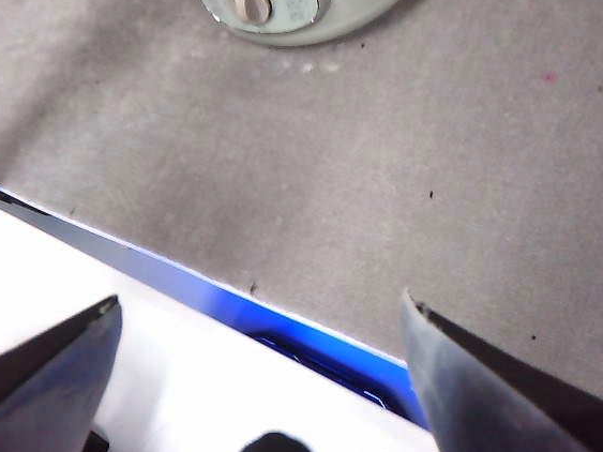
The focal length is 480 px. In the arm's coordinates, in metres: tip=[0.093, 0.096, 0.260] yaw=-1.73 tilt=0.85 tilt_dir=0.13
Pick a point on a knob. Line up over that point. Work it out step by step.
Knob: pixel (252, 6)
Where the gripper would land: (377, 399)
Offset right in the picture ≈ -0.063 m
Offset up in the picture ≈ 0.294 m
Picture right, in the arm's axes = (cos(yaw), sin(yaw)) = (cos(-1.73), sin(-1.73)) = (-0.159, -0.987)
Picture up, in the arm's axes = (-sin(yaw), cos(yaw)) = (0.987, -0.159)
Move = offset right × picture right + offset up × picture up = -0.063 × (-0.159, -0.987) + 0.294 × (0.987, -0.159) = (0.300, 0.015) m
Target = tip + move = (0.093, 0.096) + (0.300, 0.015) = (0.393, 0.111) m
Distance to move = √(0.300² + 0.015²) = 0.300 m
Already lined up (within 0.02 m)? 0.300 ≥ 0.02, so no
